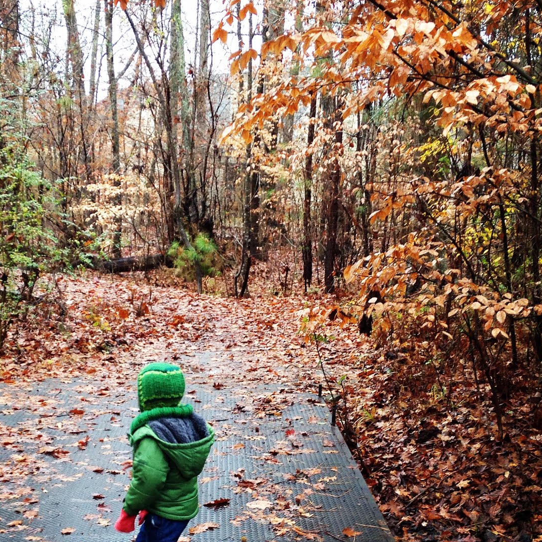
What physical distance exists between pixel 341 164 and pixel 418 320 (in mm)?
6594

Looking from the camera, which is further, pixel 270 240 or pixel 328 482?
pixel 270 240

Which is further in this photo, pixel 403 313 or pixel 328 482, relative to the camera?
pixel 403 313

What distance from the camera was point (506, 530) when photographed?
503 centimetres

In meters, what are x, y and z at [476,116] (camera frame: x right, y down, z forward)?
(1.27, -0.96, 3.80)

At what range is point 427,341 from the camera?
24.7 ft

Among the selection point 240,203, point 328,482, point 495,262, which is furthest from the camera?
point 240,203

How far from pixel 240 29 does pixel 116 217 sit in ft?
25.5

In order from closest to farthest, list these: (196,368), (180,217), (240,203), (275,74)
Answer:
(196,368)
(275,74)
(180,217)
(240,203)

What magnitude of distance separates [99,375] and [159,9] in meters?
13.0

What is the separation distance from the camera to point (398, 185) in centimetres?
829

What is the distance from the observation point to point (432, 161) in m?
8.65

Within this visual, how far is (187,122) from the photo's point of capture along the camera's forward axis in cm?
1810

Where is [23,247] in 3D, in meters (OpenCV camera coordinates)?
(-3.99, -0.37, 9.33)

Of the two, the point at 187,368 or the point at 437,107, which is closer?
the point at 437,107

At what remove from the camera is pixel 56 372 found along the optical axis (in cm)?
830

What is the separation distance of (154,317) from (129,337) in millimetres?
1982

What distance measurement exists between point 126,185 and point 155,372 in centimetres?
1833

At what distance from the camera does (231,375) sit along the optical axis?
27.7 ft

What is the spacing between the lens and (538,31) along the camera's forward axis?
19.2 ft

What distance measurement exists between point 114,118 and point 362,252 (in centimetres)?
1143

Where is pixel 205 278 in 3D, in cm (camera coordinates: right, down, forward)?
(-209, 24, 1874)

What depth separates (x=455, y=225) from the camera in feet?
21.0
